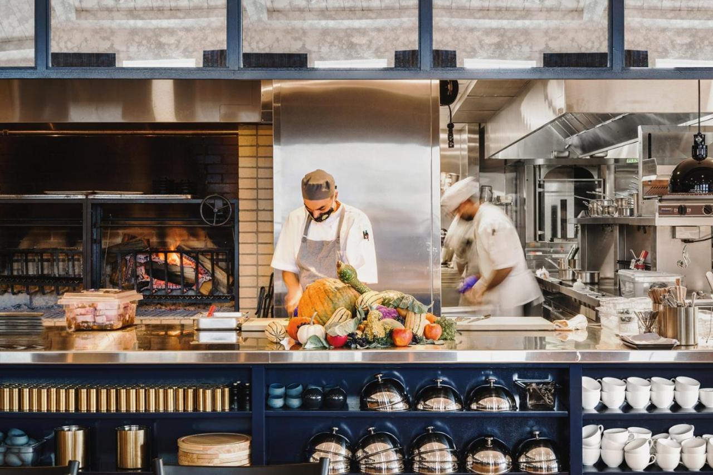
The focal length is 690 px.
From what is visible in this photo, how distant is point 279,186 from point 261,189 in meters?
0.96

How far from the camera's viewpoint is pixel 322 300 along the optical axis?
3143 mm

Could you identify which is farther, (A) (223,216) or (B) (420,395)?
(A) (223,216)

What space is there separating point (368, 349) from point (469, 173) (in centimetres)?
606

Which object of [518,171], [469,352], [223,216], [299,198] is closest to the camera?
[469,352]

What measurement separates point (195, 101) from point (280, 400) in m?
2.99

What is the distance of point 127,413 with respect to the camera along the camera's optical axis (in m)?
2.98

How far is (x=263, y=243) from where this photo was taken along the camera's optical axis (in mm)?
5609

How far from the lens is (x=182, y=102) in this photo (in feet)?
17.3

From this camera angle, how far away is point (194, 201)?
5.36 m

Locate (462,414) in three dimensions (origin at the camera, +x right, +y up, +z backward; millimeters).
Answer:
(450, -755, -2939)

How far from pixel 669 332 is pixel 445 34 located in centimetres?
163

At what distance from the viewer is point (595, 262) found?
7773 millimetres

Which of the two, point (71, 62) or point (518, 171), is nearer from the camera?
point (71, 62)

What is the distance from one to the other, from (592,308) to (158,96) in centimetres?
398

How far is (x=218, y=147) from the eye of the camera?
584 cm

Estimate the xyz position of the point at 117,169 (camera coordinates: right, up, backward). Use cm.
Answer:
(-206, 59, -595)

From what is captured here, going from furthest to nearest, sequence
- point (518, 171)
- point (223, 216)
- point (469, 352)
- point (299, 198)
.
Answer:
1. point (518, 171)
2. point (223, 216)
3. point (299, 198)
4. point (469, 352)

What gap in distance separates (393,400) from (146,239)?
3530mm

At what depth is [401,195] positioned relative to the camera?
4.64m

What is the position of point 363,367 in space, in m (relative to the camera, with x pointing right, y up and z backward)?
(0.03, -0.58, -3.09)

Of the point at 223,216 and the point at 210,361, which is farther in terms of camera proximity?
the point at 223,216

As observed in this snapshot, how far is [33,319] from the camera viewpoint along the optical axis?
354 centimetres
